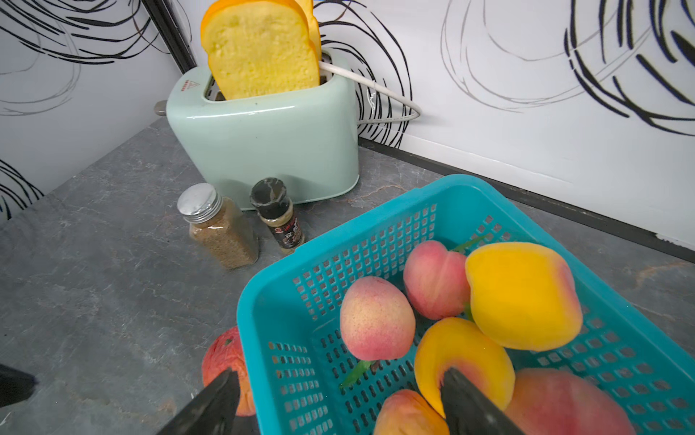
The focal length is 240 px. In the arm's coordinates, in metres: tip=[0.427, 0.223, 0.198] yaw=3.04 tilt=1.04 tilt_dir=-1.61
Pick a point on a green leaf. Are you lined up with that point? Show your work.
Green leaf: pixel (363, 366)
Spot straight below the gripper: (357, 371)
Offset right in the picture ≈ 0.005 m
Offset up in the picture ≈ 0.003 m
Picture right, in the arm's axes = (cos(yaw), sin(yaw)) = (cos(3.04), sin(3.04)) = (-0.995, 0.101)
Picture up, in the arm's axes = (-sin(yaw), cos(yaw)) = (-0.101, -0.995)
Move = offset right × picture right + offset up × picture up = 0.005 × (-0.995, 0.101) + 0.003 × (-0.101, -0.995) = (-0.005, -0.002) m
New position = tip + move = (0.427, 0.223) + (-0.005, -0.002) = (0.422, 0.221) m
Distance to move = √((-0.005)² + (-0.002)²) = 0.005 m
Lined up (within 0.02 m)? 0.005 < 0.02, so yes
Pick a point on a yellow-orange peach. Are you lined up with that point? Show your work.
Yellow-orange peach: pixel (525, 302)
Spot straight below the gripper: (357, 371)
Offset right in the picture ≈ 0.117 m
Offset up in the picture ≈ 0.035 m
Picture right, in the arm's axes = (cos(yaw), sin(yaw)) = (cos(3.04), sin(3.04)) = (-0.995, 0.101)
Picture up, in the arm's axes = (-sin(yaw), cos(yaw)) = (-0.101, -0.995)
Move = offset right × picture right + offset up × picture up = 0.117 × (-0.995, 0.101) + 0.035 × (-0.101, -0.995) = (-0.120, -0.023) m
New position = tip + move = (0.427, 0.223) + (-0.120, -0.023) = (0.307, 0.200) m
Distance to move = √((-0.120)² + (-0.023)²) = 0.122 m
Lined up (within 0.02 m)? 0.122 ≥ 0.02, so no
